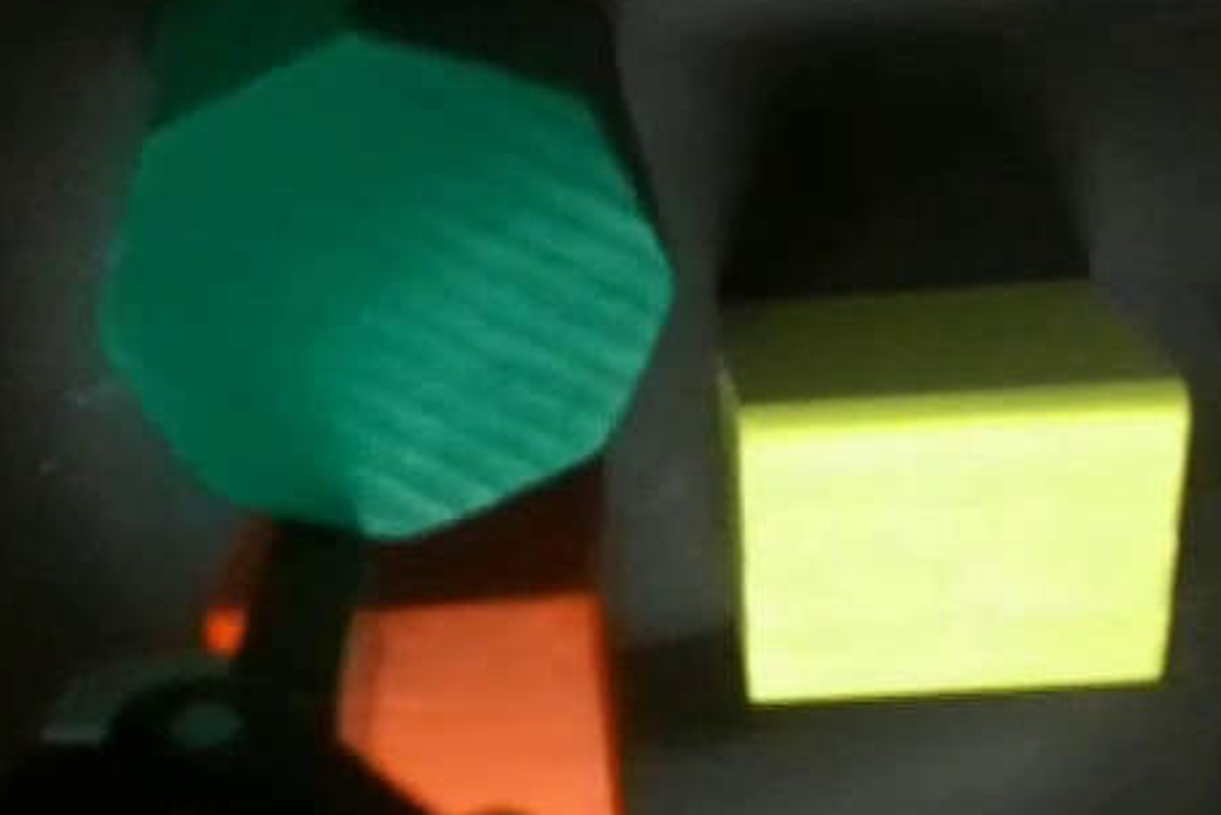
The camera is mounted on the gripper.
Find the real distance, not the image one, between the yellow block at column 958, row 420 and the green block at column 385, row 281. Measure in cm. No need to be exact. My estimate is 5 cm.
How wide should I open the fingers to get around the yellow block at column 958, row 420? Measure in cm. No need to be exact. My estimate is 3 cm.
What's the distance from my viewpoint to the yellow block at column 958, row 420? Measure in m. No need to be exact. 0.15 m.
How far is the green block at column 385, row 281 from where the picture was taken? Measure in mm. That's 125 mm.
